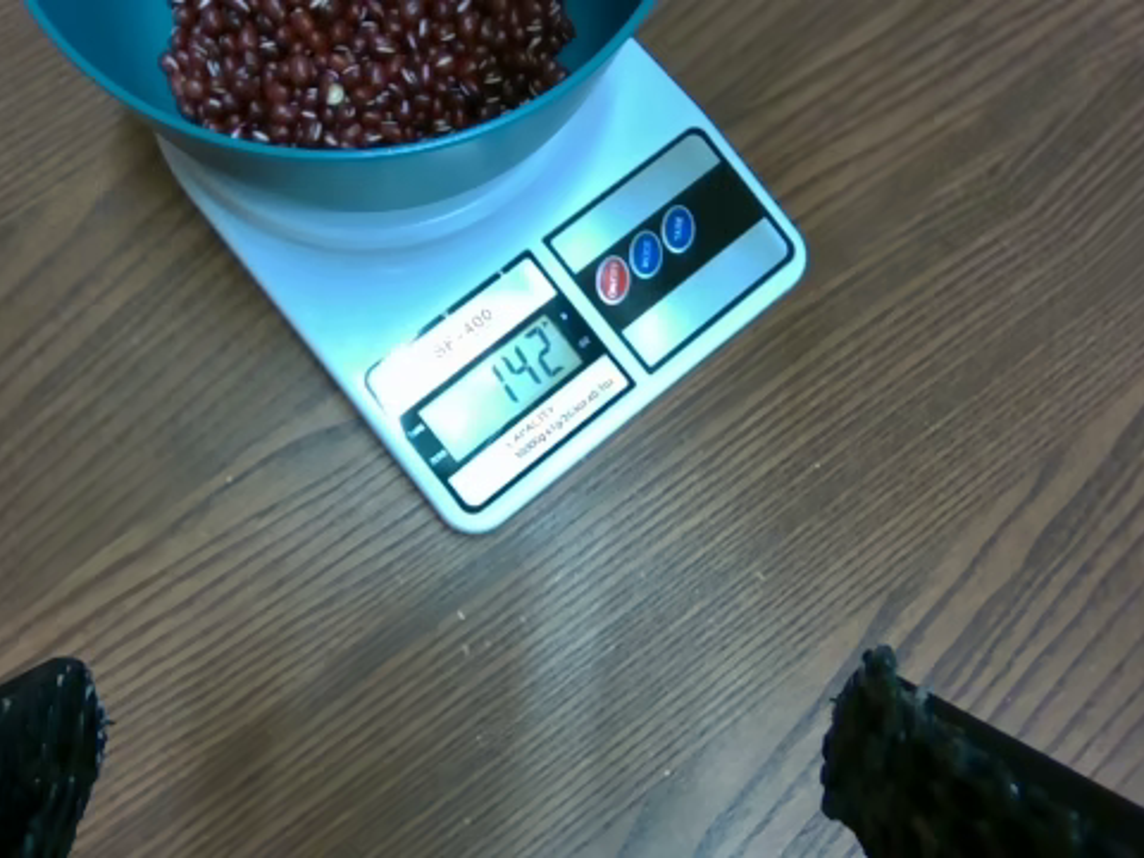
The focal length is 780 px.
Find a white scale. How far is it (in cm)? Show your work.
Pixel: (506, 311)
Opposite edges: (313, 350), (666, 73)
Apparent span = sqrt((666 - 313)^2 + (350 - 73)^2) = 449 px
Physical span ≈ 15.0 cm
Depth = focal length * physical span / apparent span = 780 * 15.0 / 449 = 26.1 cm
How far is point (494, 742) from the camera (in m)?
0.24
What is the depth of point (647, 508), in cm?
25.6
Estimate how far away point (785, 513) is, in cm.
25.7
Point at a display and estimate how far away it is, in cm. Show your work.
Pixel: (506, 382)
Opposite edges: (437, 435), (563, 338)
Apparent span = sqrt((563 - 437)^2 + (435 - 338)^2) = 159 px
Physical span ≈ 5.1 cm
Depth = focal length * physical span / apparent span = 780 * 5.1 / 159 = 25.0 cm
